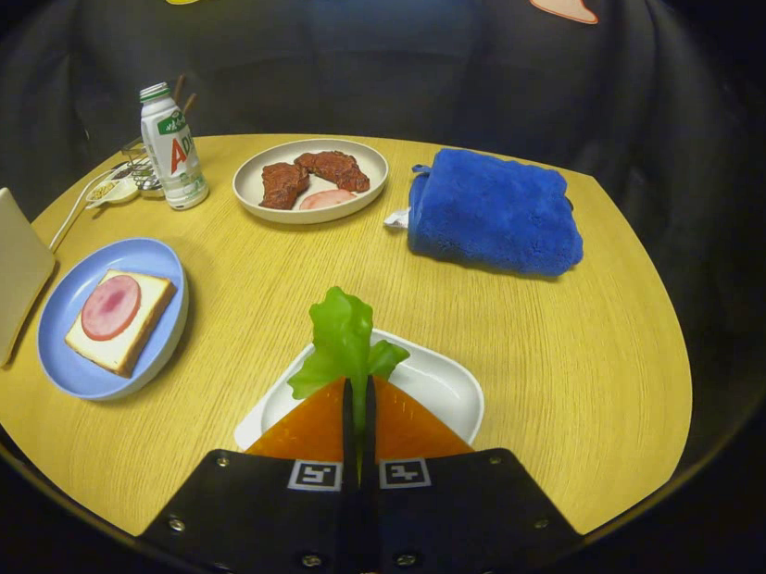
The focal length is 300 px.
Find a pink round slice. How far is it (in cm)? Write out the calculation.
Position in the image: (317, 200)
Endpoints: (302, 203), (354, 194)
Apparent size = √((354 − 302)² + (203 − 194)²) = 53 px
Physical size ≈ 6.5 cm
Distance = focal length × physical size ÷ apparent size = 300 × 6.5 ÷ 53 = 36.8 cm
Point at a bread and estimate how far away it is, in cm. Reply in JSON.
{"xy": [111, 353], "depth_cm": 18.4}
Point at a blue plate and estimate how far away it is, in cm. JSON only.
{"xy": [140, 255], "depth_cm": 27.9}
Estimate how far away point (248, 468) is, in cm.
6.1
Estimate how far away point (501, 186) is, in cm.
28.1
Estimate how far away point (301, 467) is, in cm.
6.4
